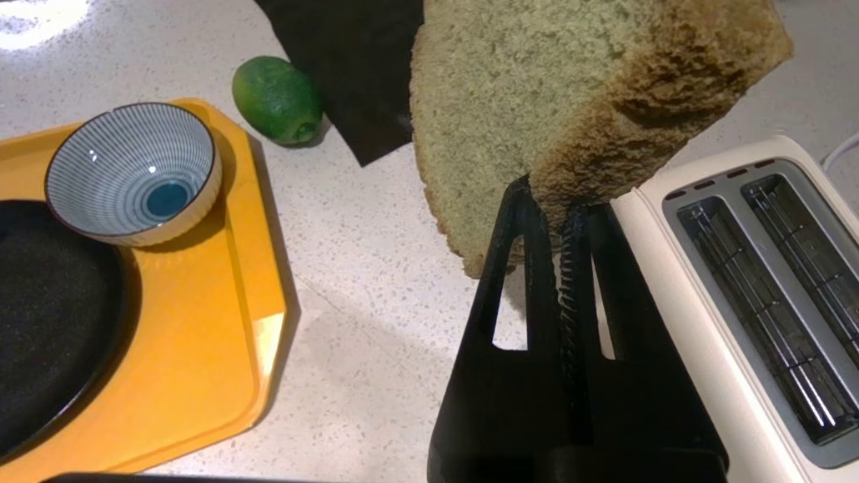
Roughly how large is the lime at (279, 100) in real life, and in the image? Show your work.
Physical size ≈ 6.0 cm
Endpoints: (256, 130), (301, 72)
Size in pixels = √((301 - 256)² + (130 - 72)²) = 73 px
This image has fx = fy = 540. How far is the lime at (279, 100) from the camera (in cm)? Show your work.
Depth = focal length · physical size / size in pixels = 540 · 6.0 / 73 = 44.4 cm
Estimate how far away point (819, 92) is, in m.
0.56
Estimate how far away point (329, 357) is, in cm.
40.1
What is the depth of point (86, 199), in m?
0.39
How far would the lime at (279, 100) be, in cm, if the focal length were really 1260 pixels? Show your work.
Depth = focal length · physical size / size in pixels = 1260 · 6.0 / 73 = 103.6 cm
